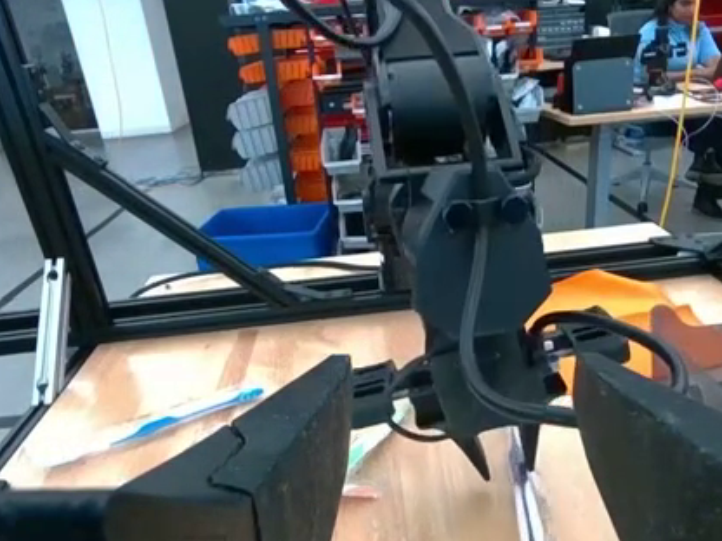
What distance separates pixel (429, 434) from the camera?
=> 43.9 centimetres.
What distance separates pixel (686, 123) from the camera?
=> 278.6 centimetres.
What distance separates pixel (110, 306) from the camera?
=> 68.0 centimetres.
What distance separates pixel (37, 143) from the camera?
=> 56.7 centimetres.
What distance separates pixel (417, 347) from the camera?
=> 57.2 centimetres.
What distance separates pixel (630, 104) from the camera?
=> 203.0 centimetres.
